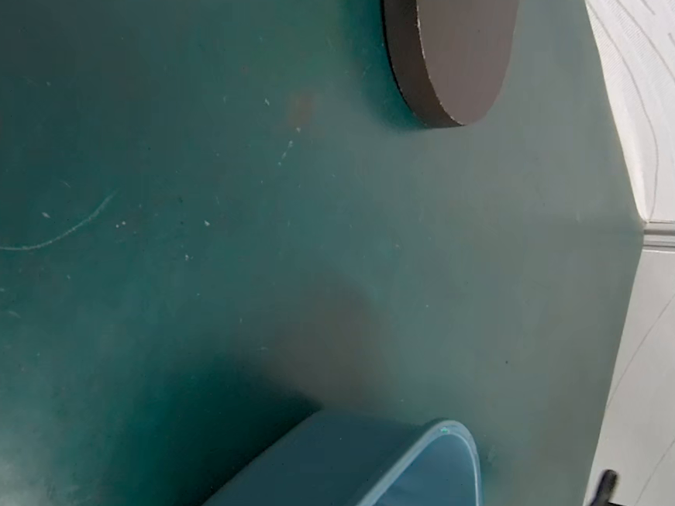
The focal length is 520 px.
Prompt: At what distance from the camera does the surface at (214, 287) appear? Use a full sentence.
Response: Relative to the camera, the surface at (214, 287) sits at a depth of 0.196 m.

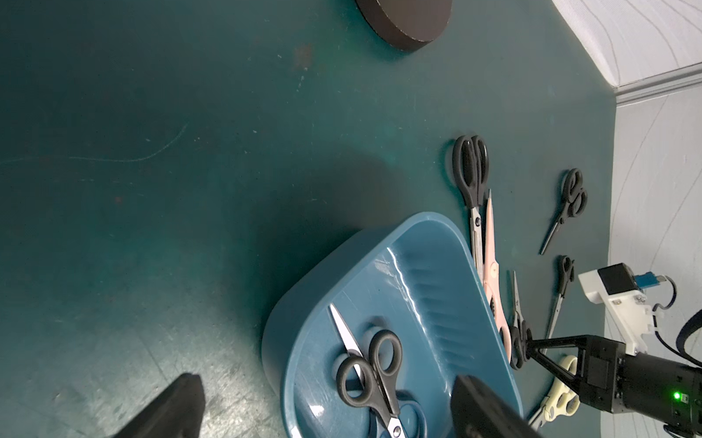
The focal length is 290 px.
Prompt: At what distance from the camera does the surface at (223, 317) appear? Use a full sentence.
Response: Relative to the camera, the surface at (223, 317) sits at a depth of 0.174 m.

